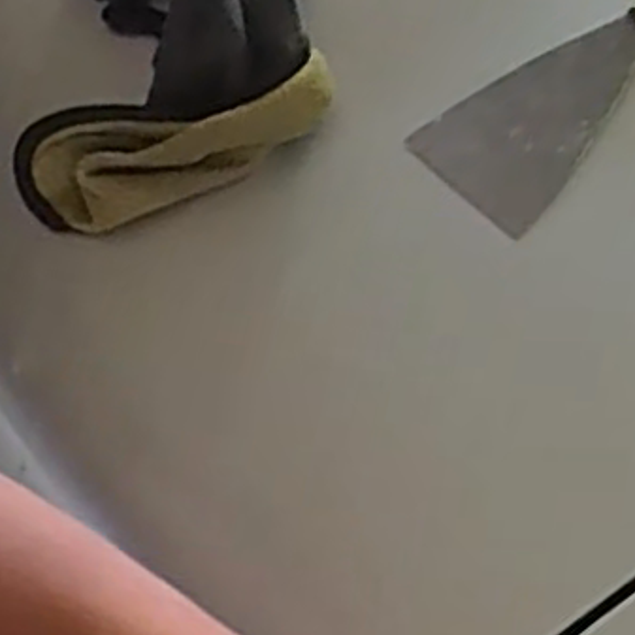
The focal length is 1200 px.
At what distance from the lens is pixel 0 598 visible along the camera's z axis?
0.973ft

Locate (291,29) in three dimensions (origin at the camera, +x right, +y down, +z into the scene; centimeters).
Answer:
(-1.2, -12.7, 52.8)

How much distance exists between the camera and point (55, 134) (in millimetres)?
545

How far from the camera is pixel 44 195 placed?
0.562 meters

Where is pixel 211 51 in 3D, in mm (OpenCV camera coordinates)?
(-47, -119, 538)

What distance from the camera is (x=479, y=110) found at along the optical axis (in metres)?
0.552

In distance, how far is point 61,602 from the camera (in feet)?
0.967

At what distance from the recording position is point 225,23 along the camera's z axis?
53.6 centimetres

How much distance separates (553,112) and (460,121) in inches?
1.64

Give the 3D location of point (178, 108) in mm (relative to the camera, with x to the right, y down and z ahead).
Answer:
(-63, -95, 544)

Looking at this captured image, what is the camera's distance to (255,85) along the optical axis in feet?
1.727

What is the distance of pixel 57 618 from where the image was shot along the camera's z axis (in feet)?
0.964

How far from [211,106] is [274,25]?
4.5cm

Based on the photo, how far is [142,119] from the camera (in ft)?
1.779
